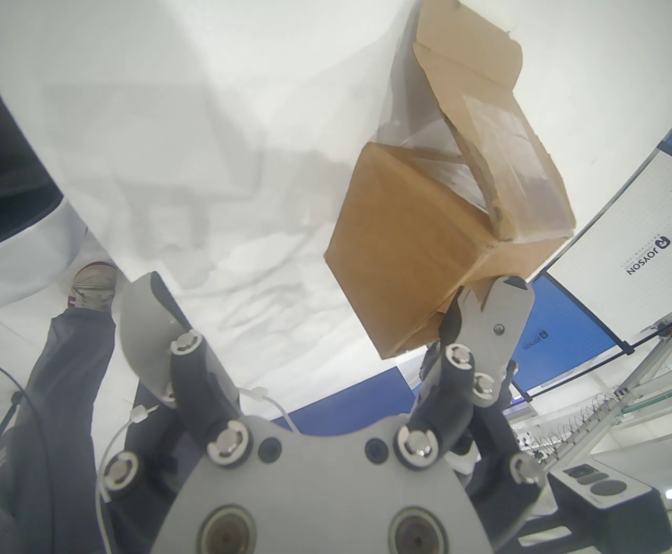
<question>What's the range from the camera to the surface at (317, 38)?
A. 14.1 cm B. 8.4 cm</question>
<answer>B.</answer>
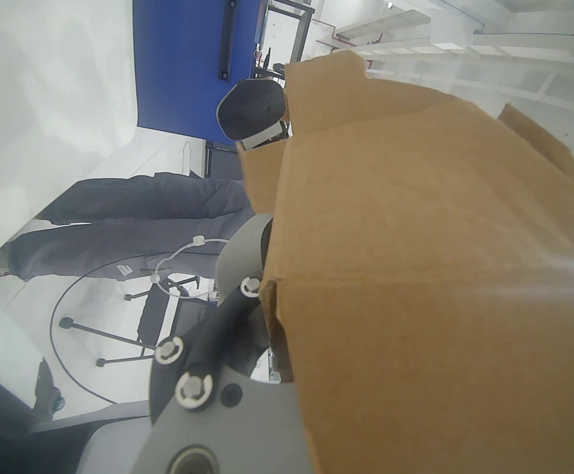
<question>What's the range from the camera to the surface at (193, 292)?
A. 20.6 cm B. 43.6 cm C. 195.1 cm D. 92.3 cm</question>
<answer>C.</answer>
